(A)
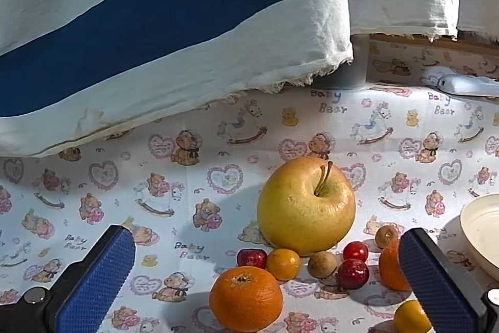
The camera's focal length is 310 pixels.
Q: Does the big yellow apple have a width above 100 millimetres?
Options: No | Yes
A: No
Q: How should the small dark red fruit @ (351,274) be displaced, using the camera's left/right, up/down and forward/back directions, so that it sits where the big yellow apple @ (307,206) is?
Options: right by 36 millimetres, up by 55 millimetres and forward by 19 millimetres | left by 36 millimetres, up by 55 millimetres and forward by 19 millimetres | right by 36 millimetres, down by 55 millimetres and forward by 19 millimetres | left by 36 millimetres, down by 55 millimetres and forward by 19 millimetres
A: left by 36 millimetres, up by 55 millimetres and forward by 19 millimetres
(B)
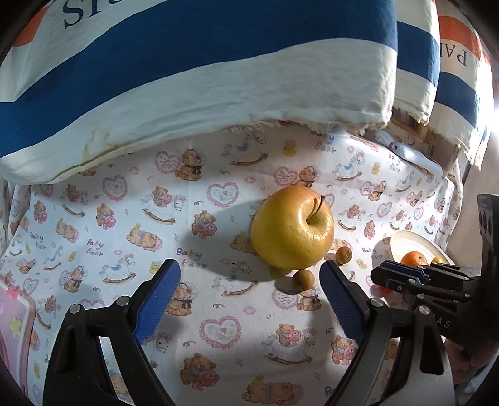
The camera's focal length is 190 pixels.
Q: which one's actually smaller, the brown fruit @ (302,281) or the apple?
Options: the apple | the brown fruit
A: the brown fruit
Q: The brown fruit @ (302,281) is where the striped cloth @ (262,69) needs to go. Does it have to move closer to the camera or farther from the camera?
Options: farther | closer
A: farther
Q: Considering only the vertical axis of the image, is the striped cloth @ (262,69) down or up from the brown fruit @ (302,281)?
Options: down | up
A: up
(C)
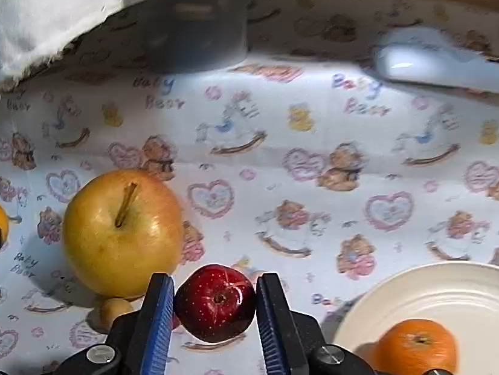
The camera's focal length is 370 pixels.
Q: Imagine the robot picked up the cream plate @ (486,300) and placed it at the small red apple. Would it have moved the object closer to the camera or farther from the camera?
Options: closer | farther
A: closer
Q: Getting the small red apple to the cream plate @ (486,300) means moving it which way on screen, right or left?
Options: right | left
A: right
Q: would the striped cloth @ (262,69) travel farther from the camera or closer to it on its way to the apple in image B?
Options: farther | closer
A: farther
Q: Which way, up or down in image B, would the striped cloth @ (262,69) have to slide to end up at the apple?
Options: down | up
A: down
